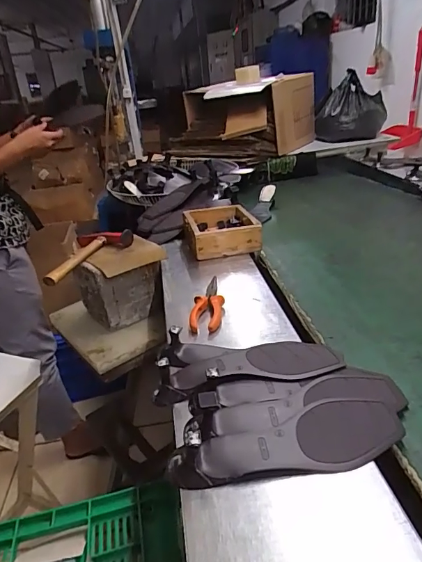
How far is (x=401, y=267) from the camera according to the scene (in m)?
0.842

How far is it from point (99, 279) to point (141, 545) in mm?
476

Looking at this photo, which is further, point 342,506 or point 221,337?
point 221,337

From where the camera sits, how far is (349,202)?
1.320 m

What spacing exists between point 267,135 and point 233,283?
3.393 feet

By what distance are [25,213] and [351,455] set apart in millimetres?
1120

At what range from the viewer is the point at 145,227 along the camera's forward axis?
1129 millimetres

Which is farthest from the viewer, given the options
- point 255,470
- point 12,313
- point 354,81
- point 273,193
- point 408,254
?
point 354,81

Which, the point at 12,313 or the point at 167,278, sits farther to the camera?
the point at 12,313

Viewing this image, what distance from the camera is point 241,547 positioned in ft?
1.175

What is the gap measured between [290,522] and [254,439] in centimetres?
8.9

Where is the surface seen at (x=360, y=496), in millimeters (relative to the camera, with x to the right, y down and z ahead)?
(140, 202, 388)

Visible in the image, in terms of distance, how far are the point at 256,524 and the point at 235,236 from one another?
62.1cm

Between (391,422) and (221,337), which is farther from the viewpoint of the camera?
(221,337)

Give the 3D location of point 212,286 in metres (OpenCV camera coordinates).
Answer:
(0.002, 0.011, 0.754)

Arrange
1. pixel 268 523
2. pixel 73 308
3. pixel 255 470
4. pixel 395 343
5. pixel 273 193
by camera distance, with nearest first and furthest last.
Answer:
1. pixel 268 523
2. pixel 255 470
3. pixel 395 343
4. pixel 73 308
5. pixel 273 193

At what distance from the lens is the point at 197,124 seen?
1828mm

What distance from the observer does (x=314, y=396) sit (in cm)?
49.8

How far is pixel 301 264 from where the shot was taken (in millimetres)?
892

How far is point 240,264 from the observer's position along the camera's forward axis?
90.1 cm

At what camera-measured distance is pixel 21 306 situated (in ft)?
3.839

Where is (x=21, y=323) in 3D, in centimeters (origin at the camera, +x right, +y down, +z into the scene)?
(-54.1, 12.0, 118.4)

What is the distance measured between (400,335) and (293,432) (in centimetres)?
27.5
